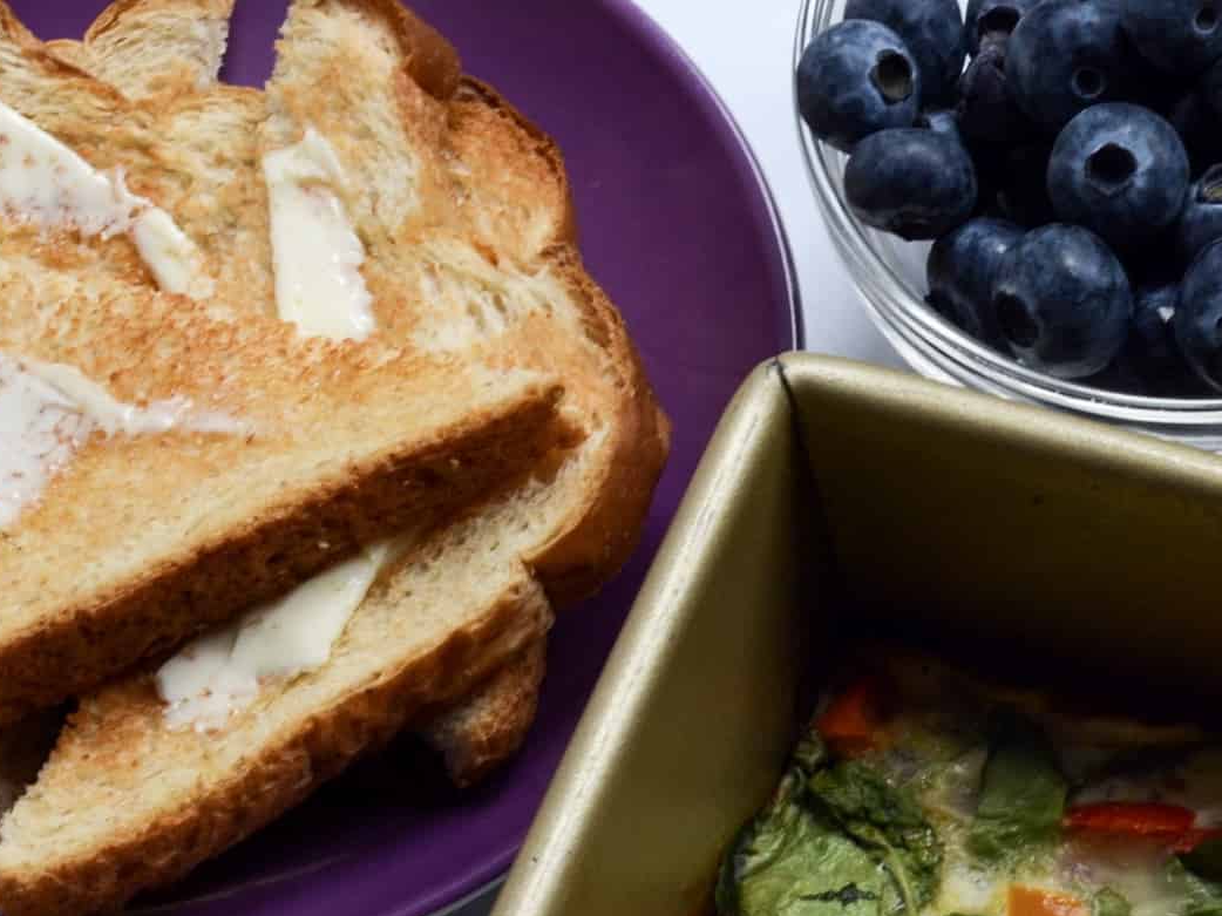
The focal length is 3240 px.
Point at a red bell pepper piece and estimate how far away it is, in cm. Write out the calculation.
Pixel: (1129, 820)
Edge pixels: (1060, 818), (1199, 820)
Span in pixels = √((1199 − 1060)² + (820 − 818)²) = 139 px
Real span ≈ 1.4 cm
Depth = focal length × real span ÷ span in pixels = 3240 × 1.4 ÷ 139 = 32.6 cm
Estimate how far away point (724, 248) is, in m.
0.379
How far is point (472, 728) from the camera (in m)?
0.354
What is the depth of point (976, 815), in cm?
33.8
